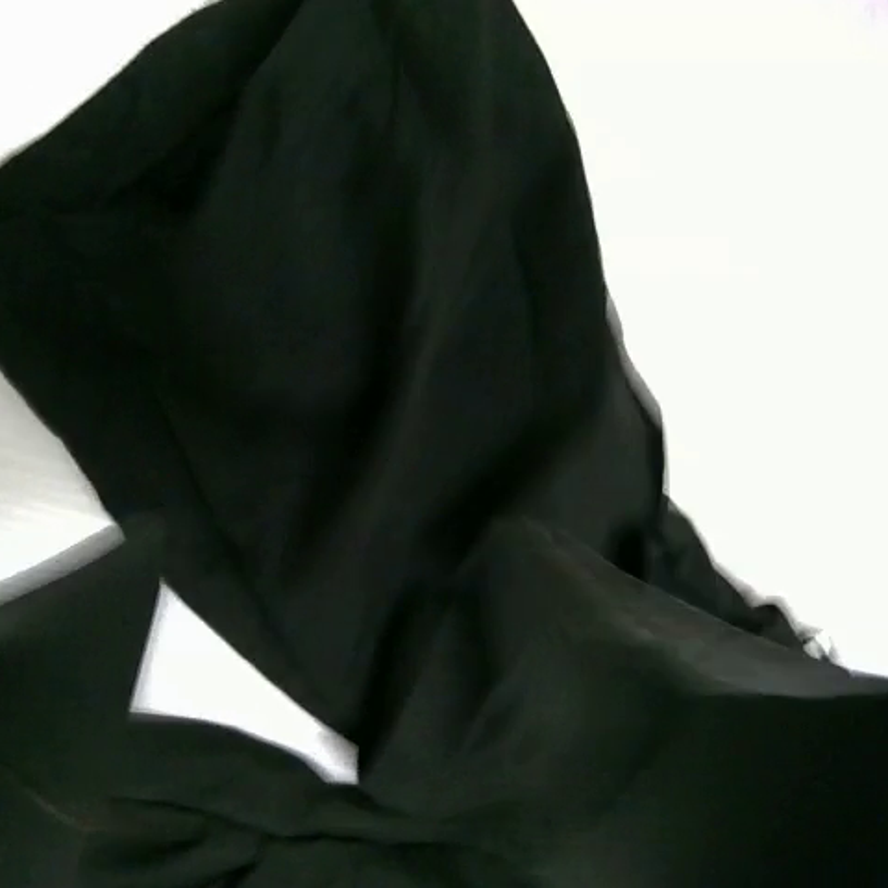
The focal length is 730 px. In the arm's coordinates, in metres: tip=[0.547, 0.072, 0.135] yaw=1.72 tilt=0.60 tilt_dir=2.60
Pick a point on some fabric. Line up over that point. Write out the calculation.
Fabric: pixel (289, 282)
Where the gripper would land: (231, 386)
Offset right in the image ≈ 0.020 m
Offset up in the image ≈ 0.031 m
Image right, in the arm's axes = (cos(yaw), sin(yaw)) = (cos(1.72), sin(1.72)) = (-0.149, 0.989)
Image up, in the arm's axes = (-sin(yaw), cos(yaw)) = (-0.989, -0.149)
Move = offset right × image right + offset up × image up = 0.020 × (-0.149, 0.989) + 0.031 × (-0.989, -0.149) = (-0.034, 0.015) m
Target = tip + move = (0.547, 0.072) + (-0.034, 0.015) = (0.513, 0.087) m
Distance to move = √((-0.034)² + 0.015²) = 0.037 m
Lined up already (within 0.02 m)? 0.037 ≥ 0.02, so no
